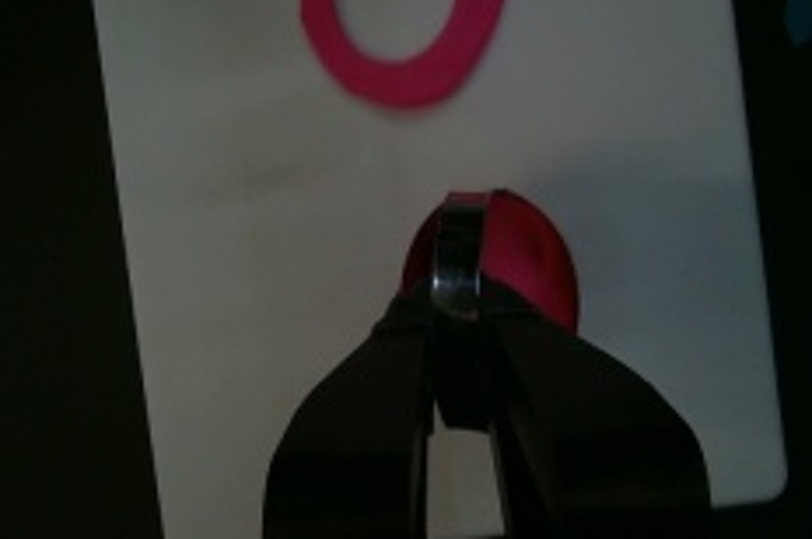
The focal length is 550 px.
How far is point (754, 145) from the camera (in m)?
0.195
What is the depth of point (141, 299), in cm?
23.5
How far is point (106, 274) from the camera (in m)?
0.237
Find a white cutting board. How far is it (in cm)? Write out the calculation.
Pixel: (271, 211)
Edges: (119, 185), (741, 107)
Size in pixels = √((741 − 119)² + (185 − 107)²) = 627 px
Real size ≈ 24.8 cm
Depth = focal length × real size / size in pixels = 550 × 24.8 / 627 = 21.8 cm
